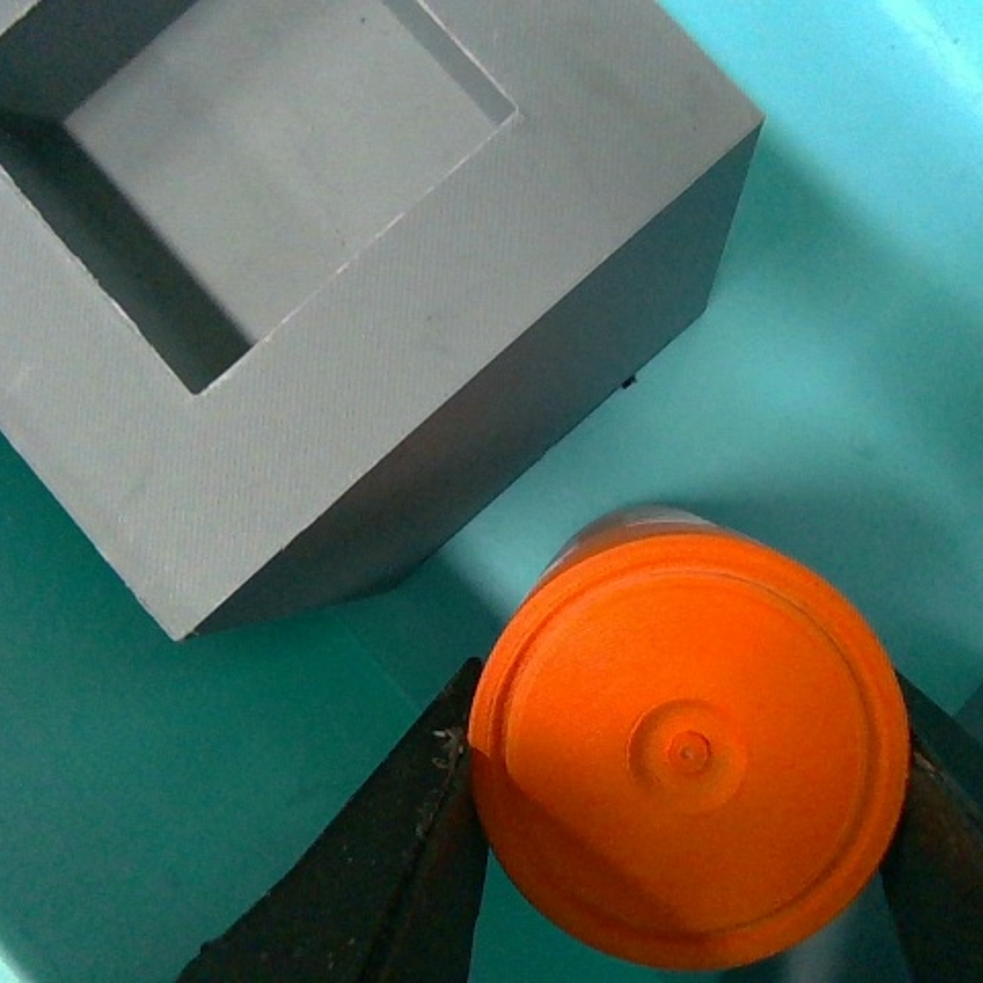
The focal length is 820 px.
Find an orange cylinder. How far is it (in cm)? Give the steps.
Position in the image: (689, 728)
Opposite edges: (492, 653), (884, 849)
Apparent span = √((884 - 492)² + (849 - 653)²) = 438 px
Real span ≈ 4.5 cm
Distance from the camera = focal length · real span / apparent span = 820 · 4.5 / 438 = 8.4 cm
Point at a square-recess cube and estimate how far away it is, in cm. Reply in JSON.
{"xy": [287, 271], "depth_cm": 10.7}
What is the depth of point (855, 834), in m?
0.082
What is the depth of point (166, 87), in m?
0.110
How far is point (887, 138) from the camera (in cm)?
16.9
